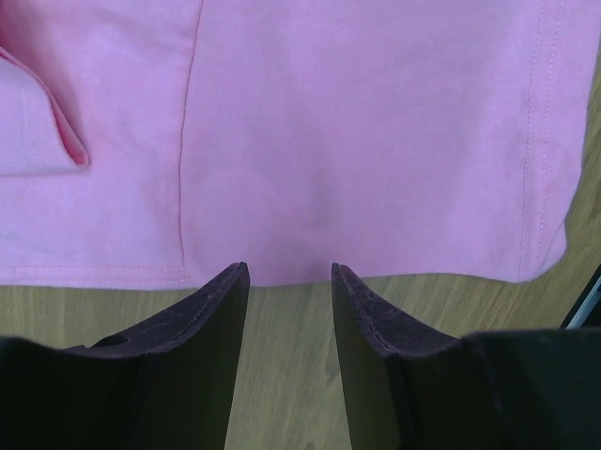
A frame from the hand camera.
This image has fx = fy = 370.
Question: the depth at the spot at (x=516, y=34) (inches)? Reply in plain English.
Answer: The spot at (x=516, y=34) sits 6 in from the camera.

Question: In the actual world, the spot at (x=90, y=95) is how far from the spot at (x=514, y=221) (inches)? Reply in plain English.
Answer: The 3D distance between the spot at (x=90, y=95) and the spot at (x=514, y=221) comes to 8 in.

Question: How far from the camera would you say the spot at (x=24, y=191) is (inches)? Reply in plain English.
Answer: The spot at (x=24, y=191) sits 7 in from the camera.

